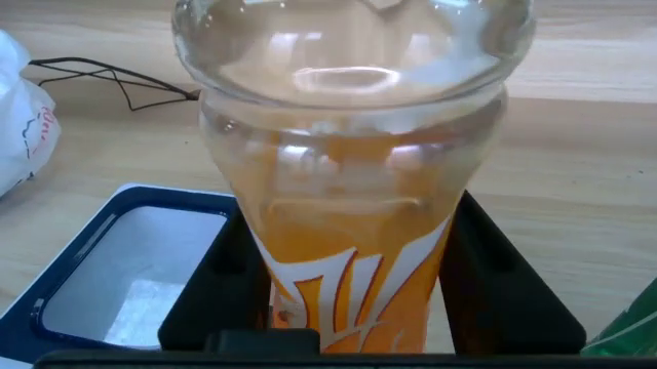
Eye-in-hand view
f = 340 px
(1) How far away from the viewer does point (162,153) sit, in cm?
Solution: ~34.7 cm
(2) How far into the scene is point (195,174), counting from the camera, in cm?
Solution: ~31.4 cm
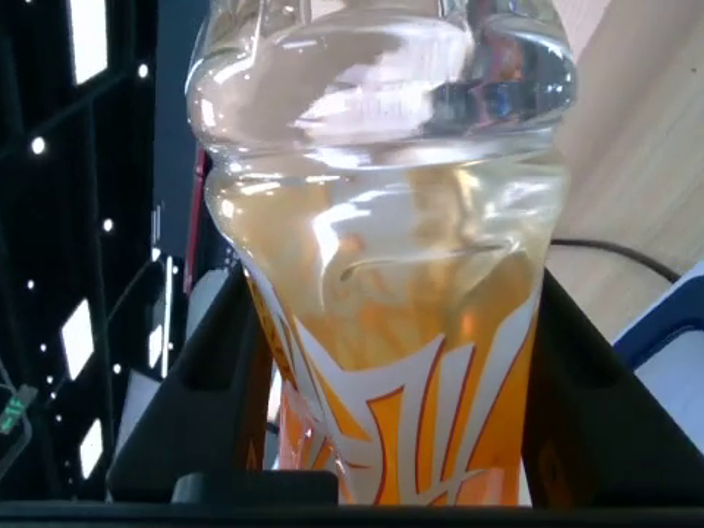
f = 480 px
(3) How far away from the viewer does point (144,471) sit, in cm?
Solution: ~6.6 cm
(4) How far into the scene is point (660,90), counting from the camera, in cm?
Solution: ~31.6 cm
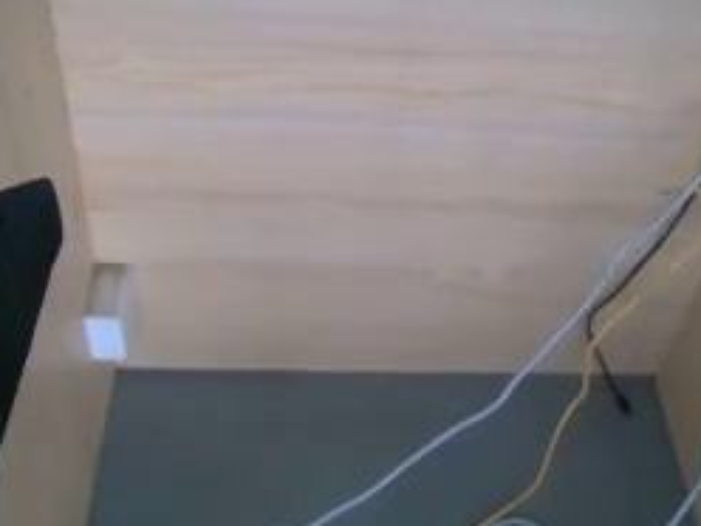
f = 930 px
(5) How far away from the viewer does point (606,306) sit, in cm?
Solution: ~115.2 cm
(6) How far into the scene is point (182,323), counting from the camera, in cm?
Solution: ~115.6 cm
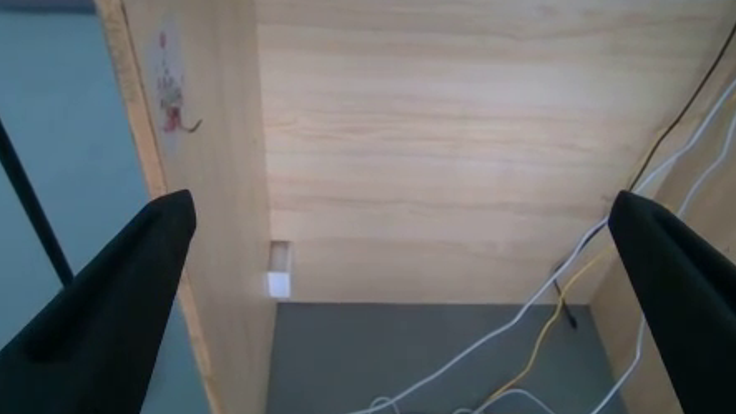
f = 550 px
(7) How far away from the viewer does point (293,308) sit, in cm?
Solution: ~118.8 cm
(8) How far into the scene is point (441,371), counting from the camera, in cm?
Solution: ~112.3 cm
